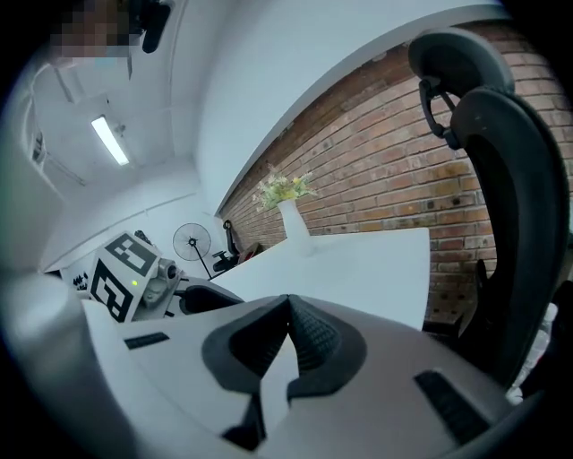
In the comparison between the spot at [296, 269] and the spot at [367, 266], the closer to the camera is the spot at [367, 266].
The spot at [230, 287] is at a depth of 47.3 cm.
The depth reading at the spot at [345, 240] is 52.6 cm.
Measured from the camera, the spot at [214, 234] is 288.7 cm away.
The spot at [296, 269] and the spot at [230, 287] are 26.7 cm apart.
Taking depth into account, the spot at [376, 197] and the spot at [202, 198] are 335.8 cm apart.
